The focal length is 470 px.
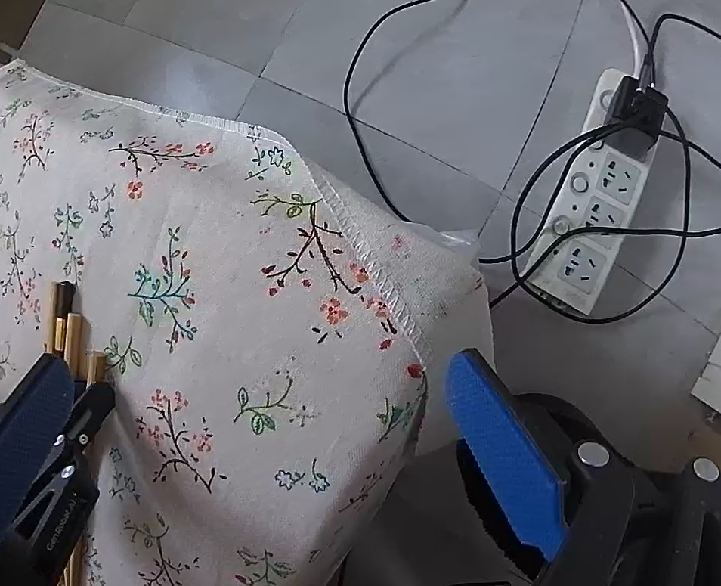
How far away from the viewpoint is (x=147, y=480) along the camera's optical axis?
21.5 centimetres

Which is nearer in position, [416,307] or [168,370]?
[416,307]

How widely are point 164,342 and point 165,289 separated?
26 mm

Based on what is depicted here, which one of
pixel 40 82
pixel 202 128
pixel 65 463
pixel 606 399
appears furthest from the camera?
pixel 606 399

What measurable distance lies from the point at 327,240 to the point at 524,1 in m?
0.384

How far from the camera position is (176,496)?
0.684 feet

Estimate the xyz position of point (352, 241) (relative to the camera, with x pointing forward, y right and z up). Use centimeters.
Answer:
(17.8, -0.3, 2.0)

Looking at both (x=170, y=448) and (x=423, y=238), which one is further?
(x=170, y=448)

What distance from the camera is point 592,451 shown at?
80mm

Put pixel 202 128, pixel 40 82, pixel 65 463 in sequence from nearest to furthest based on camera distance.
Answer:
pixel 65 463
pixel 202 128
pixel 40 82

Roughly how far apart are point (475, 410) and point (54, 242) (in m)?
0.252

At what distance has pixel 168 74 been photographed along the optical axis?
20.57 inches

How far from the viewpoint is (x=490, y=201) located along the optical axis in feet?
1.355

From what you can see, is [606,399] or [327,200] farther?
[606,399]

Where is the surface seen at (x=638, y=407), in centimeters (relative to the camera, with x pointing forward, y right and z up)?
(37.0, 26.4, -11.2)

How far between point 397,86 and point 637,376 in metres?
0.363

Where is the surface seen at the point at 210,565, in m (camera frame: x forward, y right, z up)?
(0.204, -0.068, -0.144)

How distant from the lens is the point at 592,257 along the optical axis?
0.359 metres

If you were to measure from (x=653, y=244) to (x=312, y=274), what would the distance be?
33.8cm

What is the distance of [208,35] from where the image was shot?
501mm

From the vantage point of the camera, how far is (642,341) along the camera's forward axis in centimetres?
36.9

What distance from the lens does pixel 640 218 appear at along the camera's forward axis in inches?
13.96

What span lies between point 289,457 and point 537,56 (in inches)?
16.07
